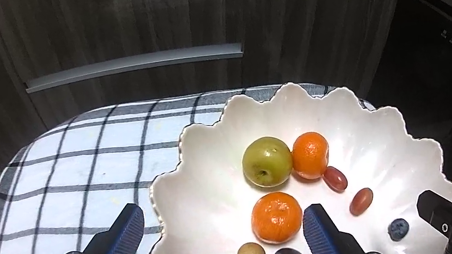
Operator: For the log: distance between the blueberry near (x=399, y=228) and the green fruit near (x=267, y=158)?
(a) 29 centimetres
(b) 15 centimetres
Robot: (b)
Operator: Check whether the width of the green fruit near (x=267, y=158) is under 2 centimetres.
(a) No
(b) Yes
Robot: (a)
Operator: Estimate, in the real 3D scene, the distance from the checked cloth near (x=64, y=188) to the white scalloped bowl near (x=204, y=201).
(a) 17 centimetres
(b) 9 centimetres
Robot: (a)
